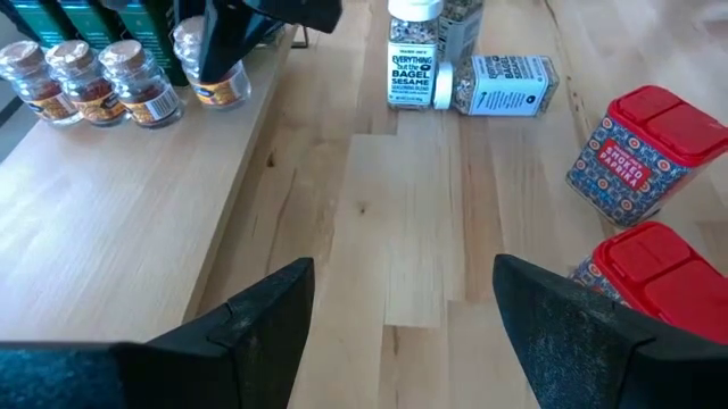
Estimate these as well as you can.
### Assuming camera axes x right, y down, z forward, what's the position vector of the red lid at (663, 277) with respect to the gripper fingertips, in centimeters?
13.5, 1.5, 6.9

